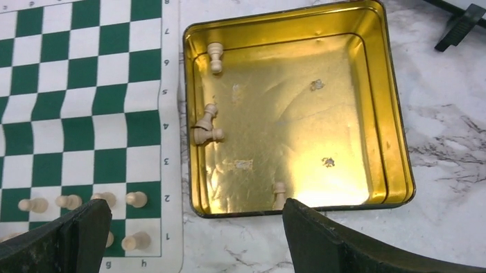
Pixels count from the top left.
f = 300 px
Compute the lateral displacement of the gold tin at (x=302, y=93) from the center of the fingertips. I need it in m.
0.100 m to the right.
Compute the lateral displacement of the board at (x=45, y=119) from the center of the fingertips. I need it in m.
0.171 m to the left.
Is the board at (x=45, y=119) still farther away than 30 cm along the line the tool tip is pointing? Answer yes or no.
No.
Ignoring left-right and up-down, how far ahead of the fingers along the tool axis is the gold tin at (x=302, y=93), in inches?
6.4 in.
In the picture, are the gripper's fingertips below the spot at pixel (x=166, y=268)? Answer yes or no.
No.
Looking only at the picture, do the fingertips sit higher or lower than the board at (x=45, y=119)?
Lower.
